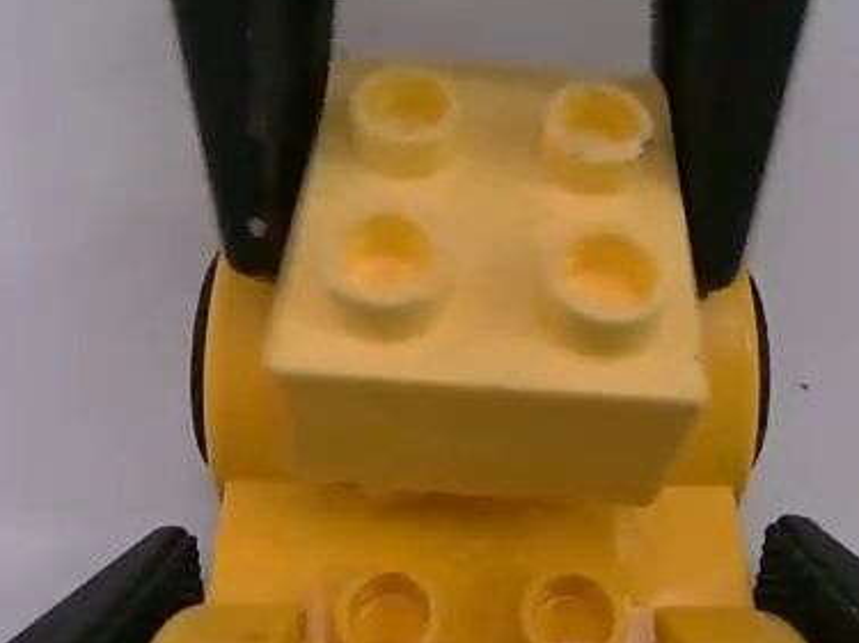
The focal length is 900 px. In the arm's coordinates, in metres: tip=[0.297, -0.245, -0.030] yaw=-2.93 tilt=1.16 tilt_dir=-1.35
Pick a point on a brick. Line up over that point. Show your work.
Brick: at (493, 312)
Going straight down, the gripper lands at: (480, 575)
Offset right in the picture ~ 0.001 m
Offset up in the picture ~ 0.007 m
Picture right, in the arm's axes = (cos(yaw), sin(yaw)) = (cos(-2.93), sin(-2.93)) = (-0.978, -0.210)
Picture up, in the arm's axes = (-sin(yaw), cos(yaw)) = (0.210, -0.978)
Move = offset right * picture right + offset up * picture up = 0.001 * (-0.978, -0.210) + 0.007 * (0.210, -0.978) = (0.000, -0.007) m
New position = tip + move = (0.297, -0.245) + (0.000, -0.007) = (0.297, -0.252) m
Distance to move = sqrt(0.000**2 + (-0.007)**2) = 0.007 m
Lined up to begin with (within 0.02 m)? 0.007 < 0.02, so yes
